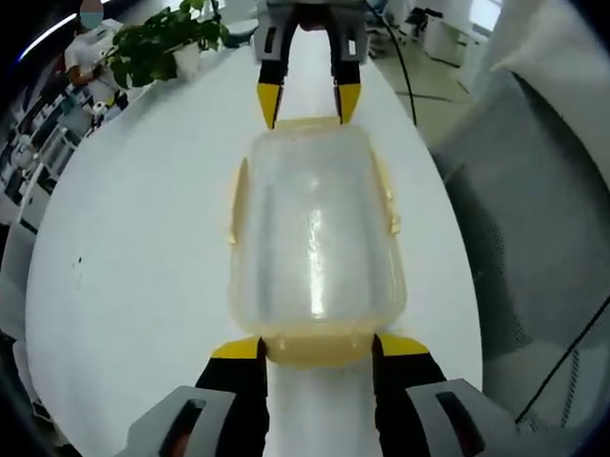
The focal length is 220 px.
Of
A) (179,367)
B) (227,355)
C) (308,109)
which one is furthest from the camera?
(308,109)

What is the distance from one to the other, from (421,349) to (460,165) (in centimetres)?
25.4

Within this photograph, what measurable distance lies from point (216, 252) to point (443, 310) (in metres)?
0.237

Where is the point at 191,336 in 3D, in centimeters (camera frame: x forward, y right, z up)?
(17.9, -11.5, -10.6)

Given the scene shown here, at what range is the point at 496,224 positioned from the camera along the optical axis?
0.590 feet

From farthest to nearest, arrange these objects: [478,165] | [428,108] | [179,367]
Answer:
[428,108] > [478,165] > [179,367]

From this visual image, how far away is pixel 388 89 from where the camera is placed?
341mm

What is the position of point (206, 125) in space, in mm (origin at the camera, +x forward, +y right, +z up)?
(328, -173, 180)

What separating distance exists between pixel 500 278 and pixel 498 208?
0.079 meters

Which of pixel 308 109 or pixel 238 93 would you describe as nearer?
pixel 308 109

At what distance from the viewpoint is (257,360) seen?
0.082 metres

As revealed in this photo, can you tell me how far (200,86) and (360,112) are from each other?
41.6cm

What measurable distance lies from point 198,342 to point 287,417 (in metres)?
0.110

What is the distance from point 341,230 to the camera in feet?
0.686

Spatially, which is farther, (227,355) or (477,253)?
(477,253)

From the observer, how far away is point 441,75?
6.129ft

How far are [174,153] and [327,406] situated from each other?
39.8 cm

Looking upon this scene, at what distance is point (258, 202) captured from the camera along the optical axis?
9.13 inches

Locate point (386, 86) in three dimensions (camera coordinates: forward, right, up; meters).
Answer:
(0.346, 0.155, 0.283)

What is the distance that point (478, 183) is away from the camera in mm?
203

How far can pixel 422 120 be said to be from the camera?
1439 millimetres

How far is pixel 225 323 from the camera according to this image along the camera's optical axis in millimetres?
184

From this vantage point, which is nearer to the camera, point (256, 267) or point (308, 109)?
point (256, 267)
